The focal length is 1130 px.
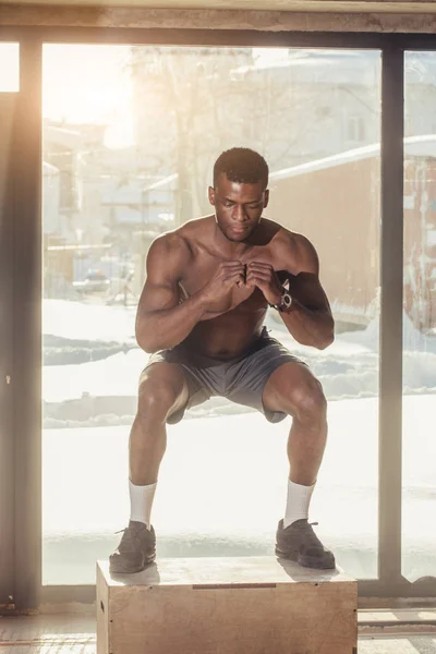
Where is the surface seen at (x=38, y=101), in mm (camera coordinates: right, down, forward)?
(-679, -852, 4293)

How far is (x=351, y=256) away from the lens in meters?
4.45

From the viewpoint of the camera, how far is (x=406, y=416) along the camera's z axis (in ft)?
14.6

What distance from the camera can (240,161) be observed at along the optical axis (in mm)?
3564

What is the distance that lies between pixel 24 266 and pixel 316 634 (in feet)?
6.00

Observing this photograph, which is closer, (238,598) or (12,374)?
(238,598)

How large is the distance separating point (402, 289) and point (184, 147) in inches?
39.8

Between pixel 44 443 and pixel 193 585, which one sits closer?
pixel 193 585

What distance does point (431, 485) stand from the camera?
4488 millimetres

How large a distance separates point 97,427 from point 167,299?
93 cm

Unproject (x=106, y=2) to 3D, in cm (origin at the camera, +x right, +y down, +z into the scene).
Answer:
(-42, -121, 422)

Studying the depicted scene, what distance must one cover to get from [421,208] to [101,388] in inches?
56.5

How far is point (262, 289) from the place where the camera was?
338cm

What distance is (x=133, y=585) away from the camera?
327 cm

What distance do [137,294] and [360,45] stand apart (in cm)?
129

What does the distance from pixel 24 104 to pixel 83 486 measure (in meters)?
1.48

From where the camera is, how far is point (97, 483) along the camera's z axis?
4.39 m

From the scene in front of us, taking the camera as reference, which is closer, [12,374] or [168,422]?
[168,422]

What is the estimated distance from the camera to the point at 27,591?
14.3 feet

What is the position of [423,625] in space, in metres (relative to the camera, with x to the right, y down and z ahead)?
(0.77, 1.12, 4.25)

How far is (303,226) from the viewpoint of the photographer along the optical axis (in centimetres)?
441
